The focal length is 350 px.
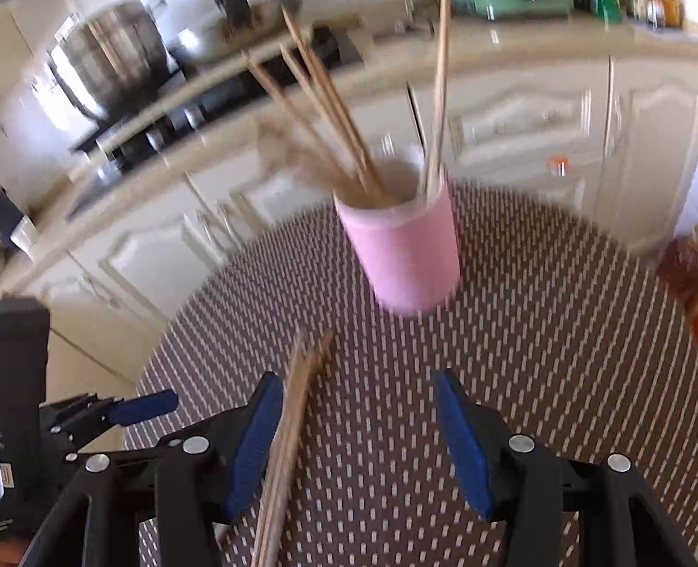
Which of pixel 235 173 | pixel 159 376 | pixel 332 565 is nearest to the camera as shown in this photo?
pixel 332 565

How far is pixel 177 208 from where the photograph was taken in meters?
0.594

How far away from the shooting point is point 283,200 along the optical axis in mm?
614

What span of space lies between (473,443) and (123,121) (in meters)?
0.835

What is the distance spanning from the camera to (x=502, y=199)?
0.334 m

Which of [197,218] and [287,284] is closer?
[287,284]

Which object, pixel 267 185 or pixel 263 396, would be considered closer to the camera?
pixel 263 396

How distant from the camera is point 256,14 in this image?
18.58 inches

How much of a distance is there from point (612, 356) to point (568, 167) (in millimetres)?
542

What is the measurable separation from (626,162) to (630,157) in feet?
0.055

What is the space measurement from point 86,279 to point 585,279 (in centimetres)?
97.7

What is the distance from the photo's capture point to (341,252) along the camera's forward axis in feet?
1.197

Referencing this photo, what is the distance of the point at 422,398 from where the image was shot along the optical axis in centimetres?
24.6

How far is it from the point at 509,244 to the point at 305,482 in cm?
27.1

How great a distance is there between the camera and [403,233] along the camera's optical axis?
0.221 metres

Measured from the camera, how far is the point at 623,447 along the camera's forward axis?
0.165 meters

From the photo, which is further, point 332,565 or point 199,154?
point 199,154

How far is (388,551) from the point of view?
7.21 inches

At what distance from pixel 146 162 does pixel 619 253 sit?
2.513ft

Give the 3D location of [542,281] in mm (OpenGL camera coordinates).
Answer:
(164, 2, -265)

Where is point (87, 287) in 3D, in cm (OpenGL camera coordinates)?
(-68.0, -0.8, -72.3)

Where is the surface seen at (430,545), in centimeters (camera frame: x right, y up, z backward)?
(5.3, -17.2, -17.8)

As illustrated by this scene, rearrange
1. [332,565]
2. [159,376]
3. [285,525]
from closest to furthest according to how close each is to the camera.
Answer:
[332,565] → [285,525] → [159,376]
